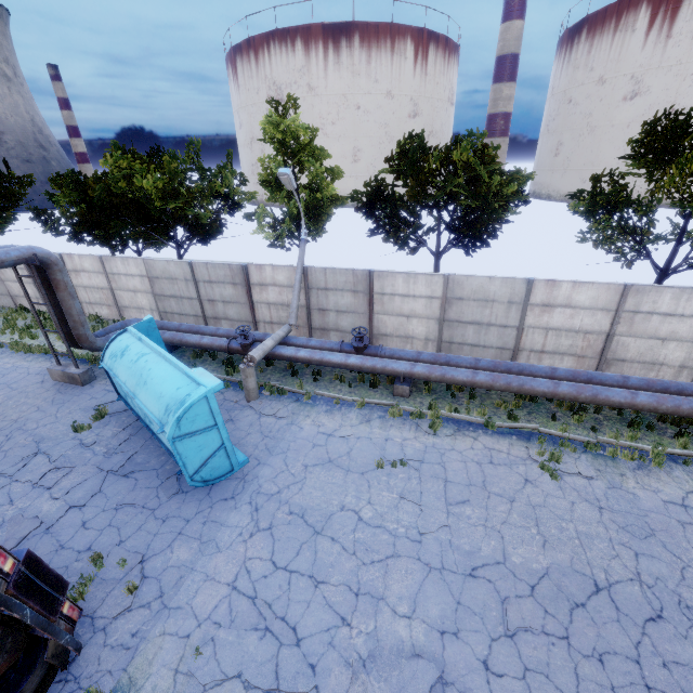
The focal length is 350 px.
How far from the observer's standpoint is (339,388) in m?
13.1

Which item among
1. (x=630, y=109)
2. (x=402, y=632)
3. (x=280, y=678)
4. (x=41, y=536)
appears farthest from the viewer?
(x=630, y=109)

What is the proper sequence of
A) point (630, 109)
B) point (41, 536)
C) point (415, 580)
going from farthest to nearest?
1. point (630, 109)
2. point (41, 536)
3. point (415, 580)

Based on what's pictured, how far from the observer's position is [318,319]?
1568 centimetres

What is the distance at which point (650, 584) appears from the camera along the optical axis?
6762 millimetres

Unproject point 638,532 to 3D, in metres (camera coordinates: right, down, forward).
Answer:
(6.50, 4.13, 7.71)

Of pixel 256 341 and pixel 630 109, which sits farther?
pixel 630 109

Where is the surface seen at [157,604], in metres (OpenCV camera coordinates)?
(-3.64, 4.98, 6.68)

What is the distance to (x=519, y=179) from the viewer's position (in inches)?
618

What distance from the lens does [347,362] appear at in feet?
41.3

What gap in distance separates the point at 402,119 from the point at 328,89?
51.4 ft

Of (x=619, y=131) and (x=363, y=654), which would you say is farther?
(x=619, y=131)

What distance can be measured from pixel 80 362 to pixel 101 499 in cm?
930

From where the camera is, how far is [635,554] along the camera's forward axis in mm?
7270

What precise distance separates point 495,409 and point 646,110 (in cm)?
7505

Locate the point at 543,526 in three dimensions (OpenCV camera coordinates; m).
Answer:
(4.48, 4.11, 7.89)

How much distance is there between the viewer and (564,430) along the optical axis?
1038cm

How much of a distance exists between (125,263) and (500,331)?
59.7 ft

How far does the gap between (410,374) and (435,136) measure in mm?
82539

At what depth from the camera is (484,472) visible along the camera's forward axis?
30.6 ft

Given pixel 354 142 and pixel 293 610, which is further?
pixel 354 142

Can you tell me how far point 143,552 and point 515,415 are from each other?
10666 millimetres

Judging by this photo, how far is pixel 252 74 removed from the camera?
70062mm
